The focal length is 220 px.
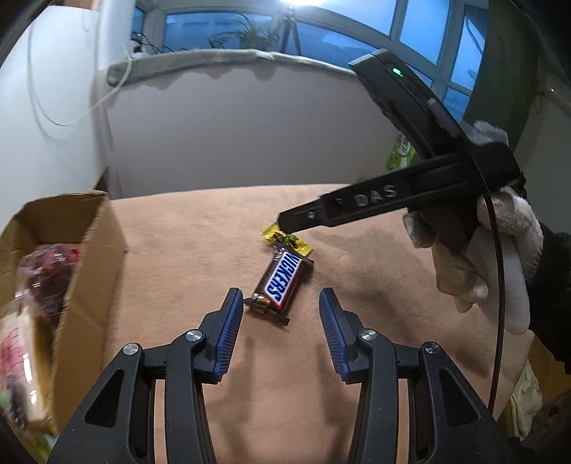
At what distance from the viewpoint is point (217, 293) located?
173 mm

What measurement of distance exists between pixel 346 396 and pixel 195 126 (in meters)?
0.682

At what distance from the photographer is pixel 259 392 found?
123mm

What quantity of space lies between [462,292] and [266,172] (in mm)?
711

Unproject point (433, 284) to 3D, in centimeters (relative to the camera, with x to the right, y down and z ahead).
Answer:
(18.6, 5.7, 21.8)

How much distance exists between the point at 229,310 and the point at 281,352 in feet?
0.252

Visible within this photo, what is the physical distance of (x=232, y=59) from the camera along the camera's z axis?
0.432m

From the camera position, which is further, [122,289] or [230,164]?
[230,164]

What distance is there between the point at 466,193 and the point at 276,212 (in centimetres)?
20.2

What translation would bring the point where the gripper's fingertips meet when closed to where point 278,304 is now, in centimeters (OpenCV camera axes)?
(-0.2, 1.5, 2.7)

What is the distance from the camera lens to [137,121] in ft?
1.529

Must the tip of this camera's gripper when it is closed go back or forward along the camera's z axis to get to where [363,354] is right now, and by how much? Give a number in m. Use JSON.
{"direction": "back", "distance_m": 0.062}

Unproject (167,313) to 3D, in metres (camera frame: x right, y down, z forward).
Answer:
(-0.091, 0.061, 0.151)

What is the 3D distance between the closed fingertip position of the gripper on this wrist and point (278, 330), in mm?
48

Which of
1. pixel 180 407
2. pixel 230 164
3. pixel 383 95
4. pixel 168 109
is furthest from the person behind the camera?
pixel 230 164

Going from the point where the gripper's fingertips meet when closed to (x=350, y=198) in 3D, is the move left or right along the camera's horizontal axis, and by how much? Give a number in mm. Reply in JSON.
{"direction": "right", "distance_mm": 37}

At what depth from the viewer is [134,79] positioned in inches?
14.65

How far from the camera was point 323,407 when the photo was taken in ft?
0.392

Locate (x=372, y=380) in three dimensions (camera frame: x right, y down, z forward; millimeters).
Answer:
(28, 44, 54)

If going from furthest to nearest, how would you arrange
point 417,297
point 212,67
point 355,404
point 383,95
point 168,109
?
point 168,109, point 212,67, point 417,297, point 355,404, point 383,95

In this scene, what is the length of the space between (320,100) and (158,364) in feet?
2.445

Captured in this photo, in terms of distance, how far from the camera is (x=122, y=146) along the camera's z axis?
49.7 centimetres

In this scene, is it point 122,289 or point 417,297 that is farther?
point 417,297

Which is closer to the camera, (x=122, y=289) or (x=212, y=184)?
(x=122, y=289)

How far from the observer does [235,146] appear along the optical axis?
64.1 cm

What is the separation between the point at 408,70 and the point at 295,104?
0.596 metres

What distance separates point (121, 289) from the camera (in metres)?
0.153
